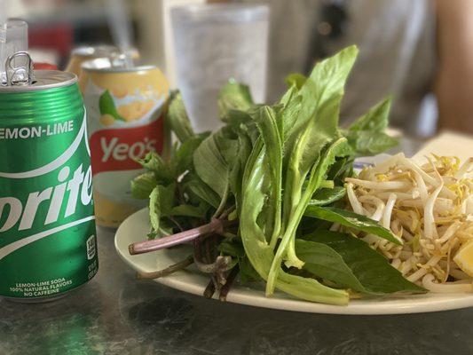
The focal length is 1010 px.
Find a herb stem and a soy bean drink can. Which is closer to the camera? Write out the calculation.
Herb stem: at (179, 237), depth ≈ 61.5 cm
Soy bean drink can: at (122, 131), depth ≈ 70.8 cm
Depths: 61.5 < 70.8
Answer: herb stem
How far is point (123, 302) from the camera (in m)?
0.65
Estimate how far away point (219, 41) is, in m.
1.00
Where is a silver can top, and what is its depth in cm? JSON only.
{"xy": [112, 66], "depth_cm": 74.7}
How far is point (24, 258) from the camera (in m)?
0.60
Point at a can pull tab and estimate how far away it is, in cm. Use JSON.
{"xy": [19, 69], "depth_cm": 59.1}
